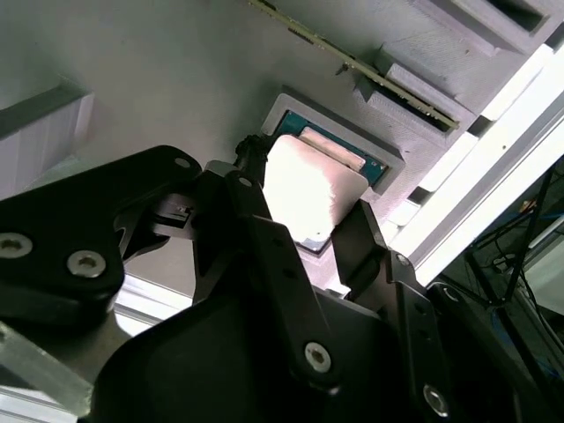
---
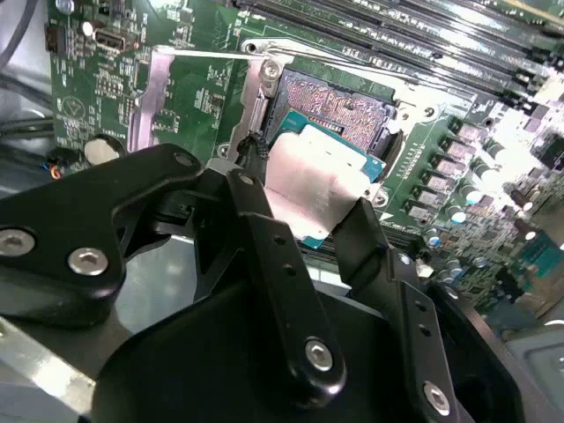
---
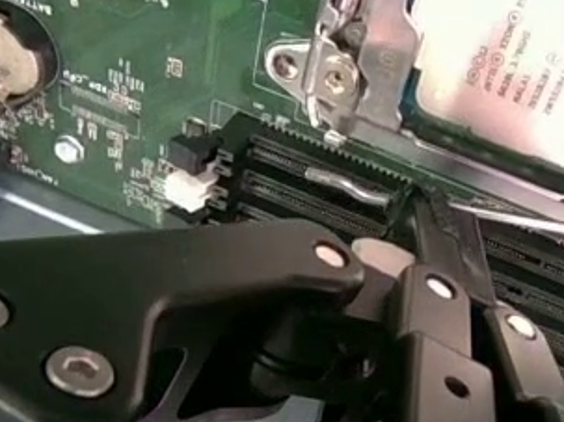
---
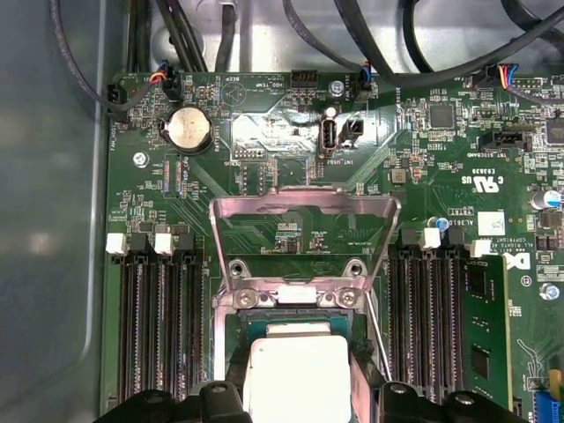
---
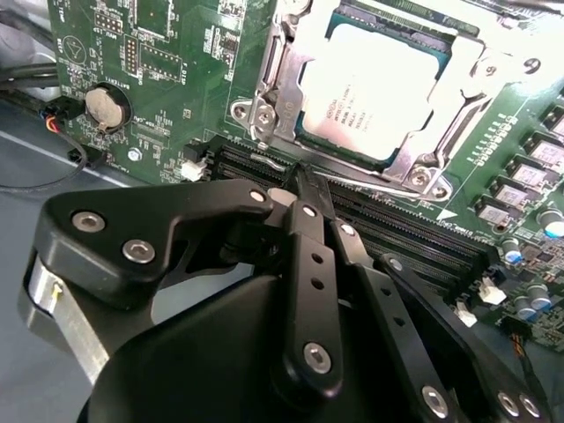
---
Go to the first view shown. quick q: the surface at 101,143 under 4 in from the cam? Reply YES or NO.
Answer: NO
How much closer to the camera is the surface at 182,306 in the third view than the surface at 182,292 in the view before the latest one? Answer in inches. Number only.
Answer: 2.7
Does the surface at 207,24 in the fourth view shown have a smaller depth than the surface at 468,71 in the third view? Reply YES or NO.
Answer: NO
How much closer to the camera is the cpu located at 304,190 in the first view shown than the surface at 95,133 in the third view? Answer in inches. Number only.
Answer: 2.0
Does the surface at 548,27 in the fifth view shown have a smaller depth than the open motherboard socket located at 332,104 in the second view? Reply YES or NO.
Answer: YES
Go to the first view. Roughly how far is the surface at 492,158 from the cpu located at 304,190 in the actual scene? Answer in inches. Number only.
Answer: 3.4
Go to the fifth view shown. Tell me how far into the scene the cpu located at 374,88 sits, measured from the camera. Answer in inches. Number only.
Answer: 5.0
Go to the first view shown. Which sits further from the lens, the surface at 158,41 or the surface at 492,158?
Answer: surface at 492,158
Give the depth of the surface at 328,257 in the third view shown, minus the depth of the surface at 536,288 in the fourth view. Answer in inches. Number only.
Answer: -1.9
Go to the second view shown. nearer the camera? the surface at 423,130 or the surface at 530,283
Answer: surface at 423,130
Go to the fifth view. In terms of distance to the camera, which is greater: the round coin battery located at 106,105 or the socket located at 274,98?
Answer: round coin battery
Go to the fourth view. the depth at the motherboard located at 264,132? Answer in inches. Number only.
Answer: 6.7
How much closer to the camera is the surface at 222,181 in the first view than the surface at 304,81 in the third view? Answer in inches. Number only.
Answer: 1.7
